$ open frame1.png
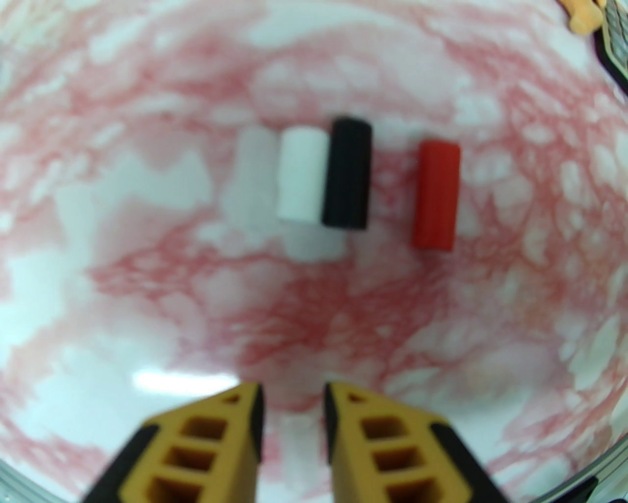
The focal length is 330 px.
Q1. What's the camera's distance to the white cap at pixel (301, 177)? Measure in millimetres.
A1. approx. 106 mm

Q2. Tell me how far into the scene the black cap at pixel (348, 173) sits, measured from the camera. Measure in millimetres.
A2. approx. 104 mm

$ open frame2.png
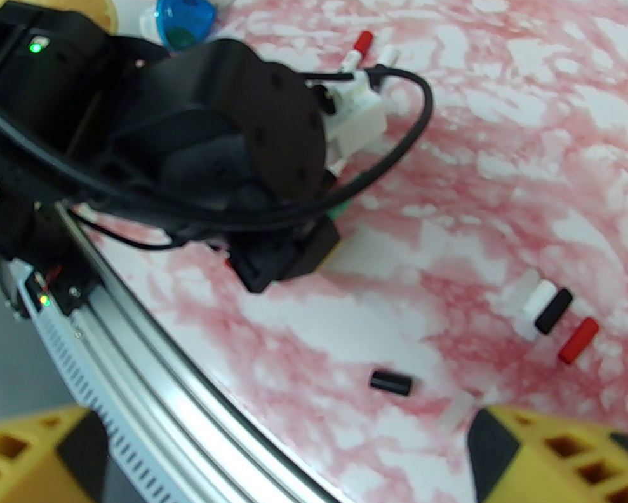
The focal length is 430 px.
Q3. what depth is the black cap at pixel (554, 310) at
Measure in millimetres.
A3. approx. 279 mm

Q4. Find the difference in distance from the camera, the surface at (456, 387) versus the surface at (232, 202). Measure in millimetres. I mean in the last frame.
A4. approx. 143 mm

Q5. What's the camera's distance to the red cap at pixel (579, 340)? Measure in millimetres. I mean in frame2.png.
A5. approx. 264 mm

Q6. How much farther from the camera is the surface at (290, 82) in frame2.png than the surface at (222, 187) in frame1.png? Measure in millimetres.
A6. 42 mm

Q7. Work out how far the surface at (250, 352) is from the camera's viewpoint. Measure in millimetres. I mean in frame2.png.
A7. approx. 353 mm

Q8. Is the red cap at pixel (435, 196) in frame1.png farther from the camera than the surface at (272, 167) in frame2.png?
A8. no

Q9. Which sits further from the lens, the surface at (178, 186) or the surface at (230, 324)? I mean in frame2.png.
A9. the surface at (230, 324)

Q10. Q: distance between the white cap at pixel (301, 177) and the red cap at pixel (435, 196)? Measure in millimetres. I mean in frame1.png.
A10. approx. 46 mm

